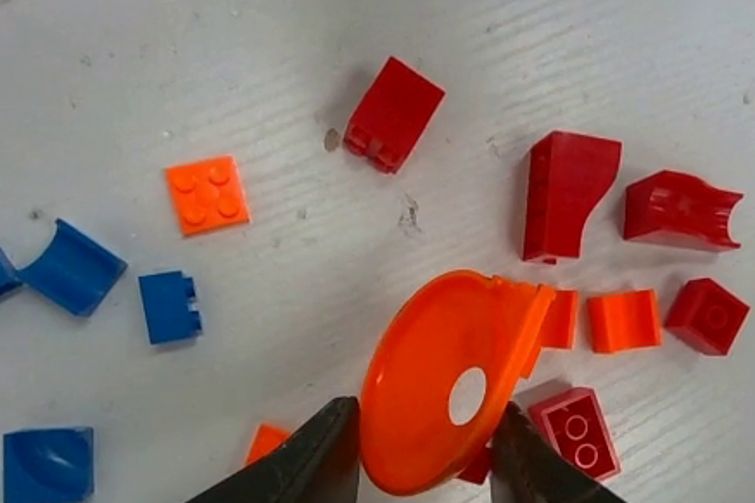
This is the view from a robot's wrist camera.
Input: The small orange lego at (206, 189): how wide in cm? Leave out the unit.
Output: 1.6
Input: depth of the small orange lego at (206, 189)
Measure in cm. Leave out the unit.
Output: 16.1
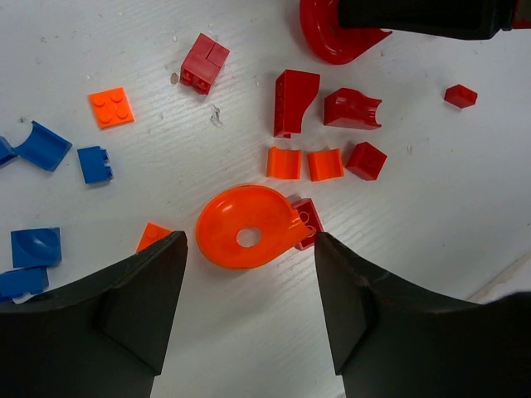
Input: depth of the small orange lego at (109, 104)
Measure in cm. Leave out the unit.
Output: 15.2
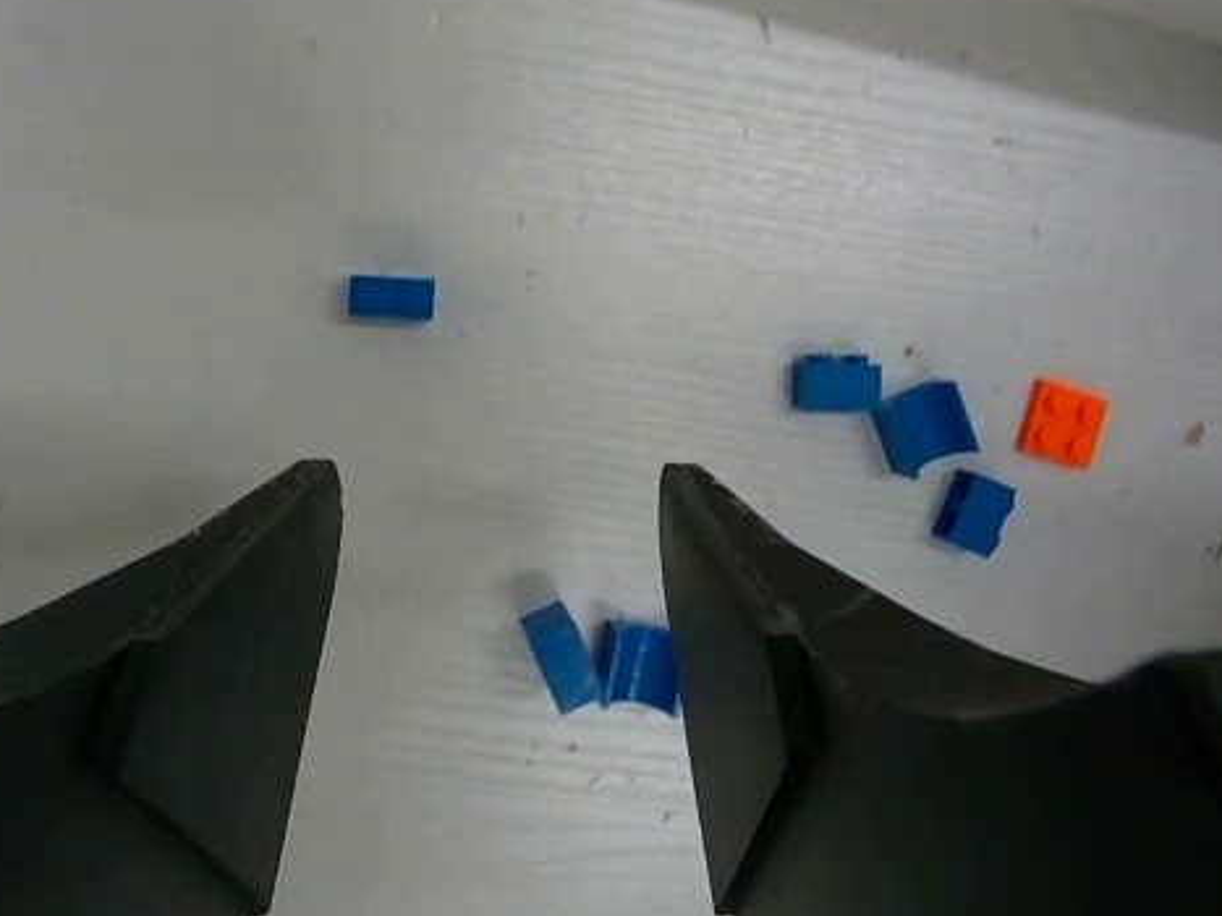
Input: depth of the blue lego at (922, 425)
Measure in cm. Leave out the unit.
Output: 20.9
